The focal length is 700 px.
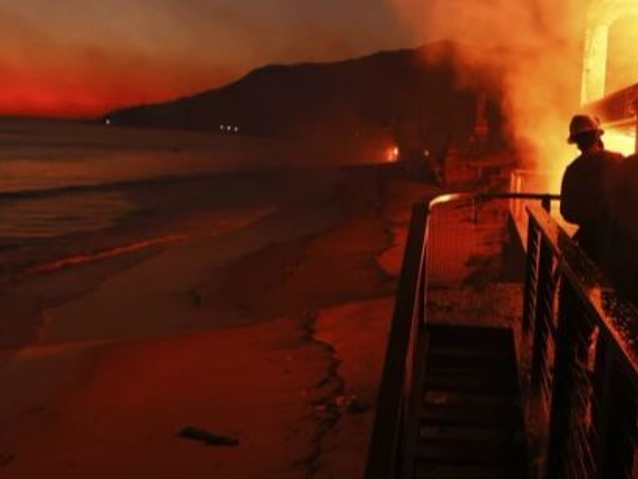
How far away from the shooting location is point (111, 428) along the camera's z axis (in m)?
8.22

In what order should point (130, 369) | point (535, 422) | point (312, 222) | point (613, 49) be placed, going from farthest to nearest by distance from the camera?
point (312, 222)
point (613, 49)
point (130, 369)
point (535, 422)

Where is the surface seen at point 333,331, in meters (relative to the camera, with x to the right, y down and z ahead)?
(0.28, 1.38, 11.21)

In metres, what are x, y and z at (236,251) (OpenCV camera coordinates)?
(-2.37, 0.29, 22.30)

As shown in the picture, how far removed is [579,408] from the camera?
3.54 m

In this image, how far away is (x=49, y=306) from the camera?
15858mm

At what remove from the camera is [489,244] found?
18044mm

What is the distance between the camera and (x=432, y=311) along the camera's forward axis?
6785mm

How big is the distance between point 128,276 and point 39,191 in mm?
29188

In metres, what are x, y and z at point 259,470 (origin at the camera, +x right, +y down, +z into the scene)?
(-0.46, 2.00, 6.67)

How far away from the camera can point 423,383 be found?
18.0 ft

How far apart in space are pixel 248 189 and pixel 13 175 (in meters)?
18.1

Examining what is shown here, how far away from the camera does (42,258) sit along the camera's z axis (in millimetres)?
22084

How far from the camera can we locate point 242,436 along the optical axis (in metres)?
7.53

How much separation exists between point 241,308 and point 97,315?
8.90ft

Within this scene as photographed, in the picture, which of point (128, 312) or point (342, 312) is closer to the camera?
point (342, 312)

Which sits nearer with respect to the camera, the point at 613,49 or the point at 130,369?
the point at 130,369

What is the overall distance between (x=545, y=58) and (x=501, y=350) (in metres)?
27.5

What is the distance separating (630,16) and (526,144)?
1281 centimetres

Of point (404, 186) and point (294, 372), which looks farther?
point (404, 186)

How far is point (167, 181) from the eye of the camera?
58491 mm

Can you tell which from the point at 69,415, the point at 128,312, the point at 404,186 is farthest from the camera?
the point at 404,186

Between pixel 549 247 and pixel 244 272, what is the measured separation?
14.6 metres
